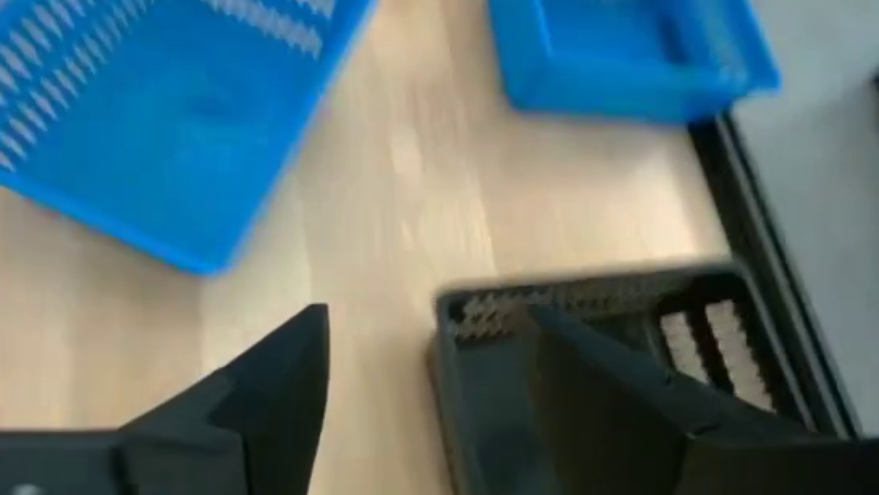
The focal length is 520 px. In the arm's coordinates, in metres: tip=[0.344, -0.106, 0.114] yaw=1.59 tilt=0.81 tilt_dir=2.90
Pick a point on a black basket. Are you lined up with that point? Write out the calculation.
Black basket: at (685, 313)
Going straight down, the gripper lands at: (326, 393)
Error right in the image ~ 0.170 m
Error up in the image ~ 0.040 m
Image right, in the arm's axes = (cos(yaw), sin(yaw)) = (cos(1.59), sin(1.59)) = (-0.019, 1.000)
Image up, in the arm's axes = (-sin(yaw), cos(yaw)) = (-1.000, -0.019)
Move = error right * image right + error up * image up = 0.170 * (-0.019, 1.000) + 0.040 * (-1.000, -0.019) = (-0.043, 0.169) m
Target = tip + move = (0.344, -0.106) + (-0.043, 0.169) = (0.301, 0.063) m
Distance to move = sqrt((-0.043)**2 + 0.169**2) = 0.174 m
Lined up (within 0.02 m)? 0.174 >= 0.02, so no
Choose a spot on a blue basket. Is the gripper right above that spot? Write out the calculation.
Blue basket: at (121, 99)
Going straight down, the gripper lands at: (326, 393)
Error right in the image ~ -0.100 m
Error up in the image ~ 0.123 m
Image right, in the arm's axes = (cos(yaw), sin(yaw)) = (cos(1.59), sin(1.59)) = (-0.019, 1.000)
Image up, in the arm's axes = (-sin(yaw), cos(yaw)) = (-1.000, -0.019)
Move = error right * image right + error up * image up = -0.100 * (-0.019, 1.000) + 0.123 * (-1.000, -0.019) = (-0.121, -0.102) m
Target = tip + move = (0.344, -0.106) + (-0.121, -0.102) = (0.223, -0.208) m
Distance to move = sqrt((-0.121)**2 + (-0.102)**2) = 0.158 m
Lined up (within 0.02 m)? 0.158 >= 0.02, so no
